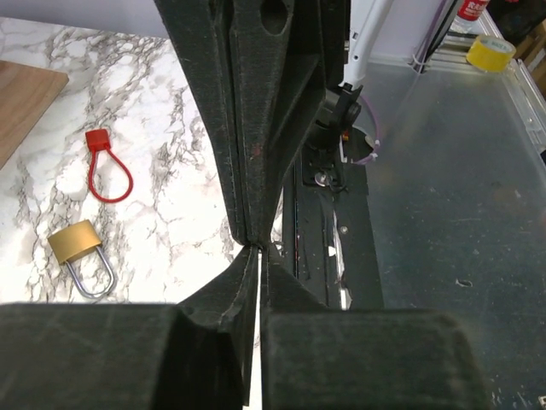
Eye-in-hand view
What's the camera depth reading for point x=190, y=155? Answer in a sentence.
Relative to the camera, point x=190, y=155 sits at a depth of 22.5 inches.
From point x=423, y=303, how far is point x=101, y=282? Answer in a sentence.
In the real scene, point x=423, y=303 and point x=101, y=282 are separated by 17.7 inches, point to point.
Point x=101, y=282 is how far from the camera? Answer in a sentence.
In camera coordinates, point x=101, y=282 has a depth of 17.4 inches.
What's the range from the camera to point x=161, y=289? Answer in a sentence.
Point x=161, y=289 is at a depth of 17.7 inches.
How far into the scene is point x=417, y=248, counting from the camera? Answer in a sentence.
From the viewpoint of this photo, point x=417, y=248 is 20.8 inches away.
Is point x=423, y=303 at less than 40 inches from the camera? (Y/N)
Y
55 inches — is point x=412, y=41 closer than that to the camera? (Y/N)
Y
